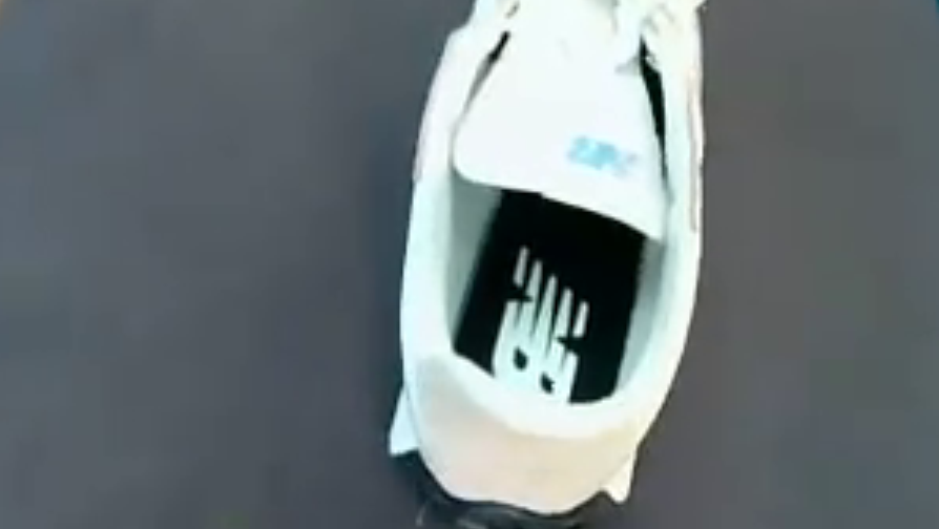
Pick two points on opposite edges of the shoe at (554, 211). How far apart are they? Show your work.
Real span ~ 8.8 cm
Edges: (415, 195), (699, 228)
Span in the image = sqrt((699 - 415)**2 + (228 - 195)**2) = 286 px
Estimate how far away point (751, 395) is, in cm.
26.6
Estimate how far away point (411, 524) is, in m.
0.252
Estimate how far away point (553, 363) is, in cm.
23.2
